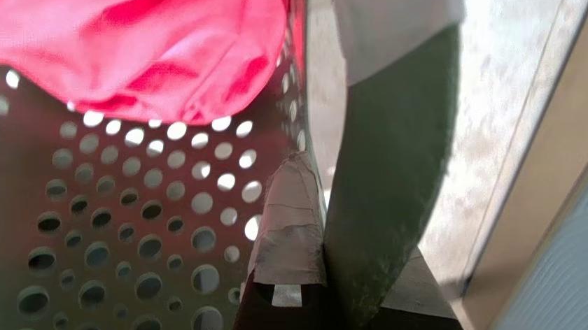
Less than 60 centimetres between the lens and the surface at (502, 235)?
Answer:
No.
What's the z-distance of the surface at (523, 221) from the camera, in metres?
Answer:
0.828
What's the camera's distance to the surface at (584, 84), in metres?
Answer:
0.598
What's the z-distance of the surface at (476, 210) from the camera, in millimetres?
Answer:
866
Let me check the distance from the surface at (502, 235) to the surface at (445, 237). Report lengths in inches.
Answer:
4.5
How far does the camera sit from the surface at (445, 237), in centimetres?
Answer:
91.8
